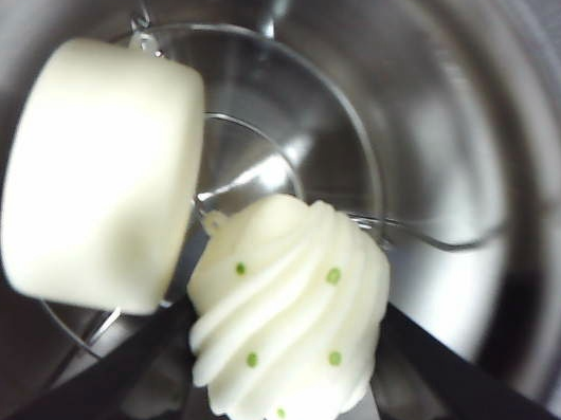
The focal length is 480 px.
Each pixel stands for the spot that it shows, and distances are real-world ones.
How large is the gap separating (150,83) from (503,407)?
0.286ft

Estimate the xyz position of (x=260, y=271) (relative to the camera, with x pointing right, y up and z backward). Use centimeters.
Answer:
(-0.4, -1.3, -10.1)

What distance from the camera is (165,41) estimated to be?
0.574 ft

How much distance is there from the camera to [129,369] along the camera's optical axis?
8.4cm

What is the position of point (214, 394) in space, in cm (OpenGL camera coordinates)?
(-1.4, -4.0, -10.5)

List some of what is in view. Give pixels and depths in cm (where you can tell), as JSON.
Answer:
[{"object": "steel pot", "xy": [524, 151]}, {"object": "smooth bun", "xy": [102, 178], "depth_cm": 9.5}]

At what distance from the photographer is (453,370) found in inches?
3.31

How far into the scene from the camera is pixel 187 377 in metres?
0.11

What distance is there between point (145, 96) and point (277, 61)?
0.10 m

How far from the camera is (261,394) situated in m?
0.10

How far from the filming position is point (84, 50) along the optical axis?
0.10 meters

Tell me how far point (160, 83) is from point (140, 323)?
0.10 meters

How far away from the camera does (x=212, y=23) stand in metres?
0.18

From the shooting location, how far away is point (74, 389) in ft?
0.26

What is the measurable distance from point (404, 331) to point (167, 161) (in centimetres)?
6.0
